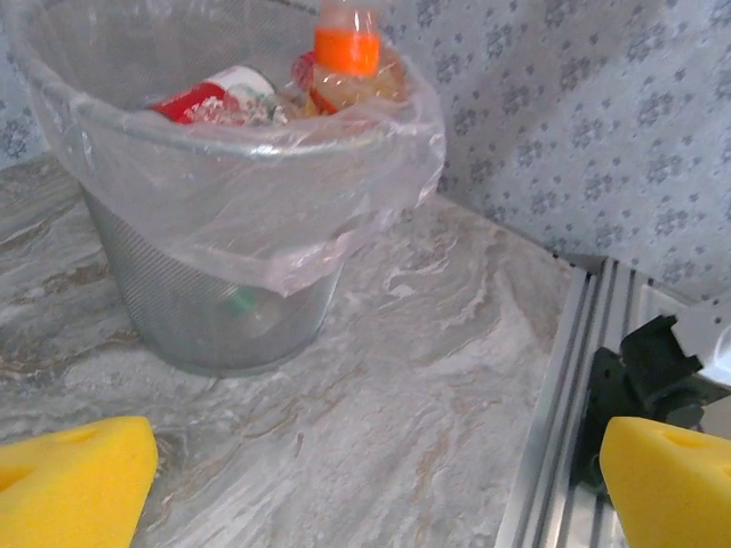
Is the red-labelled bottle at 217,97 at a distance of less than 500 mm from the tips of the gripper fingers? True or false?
True.

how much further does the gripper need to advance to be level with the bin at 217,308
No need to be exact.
Approx. 236 mm.

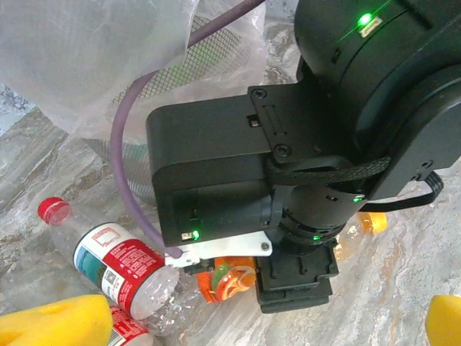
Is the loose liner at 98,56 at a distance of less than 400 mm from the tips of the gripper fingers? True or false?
True.

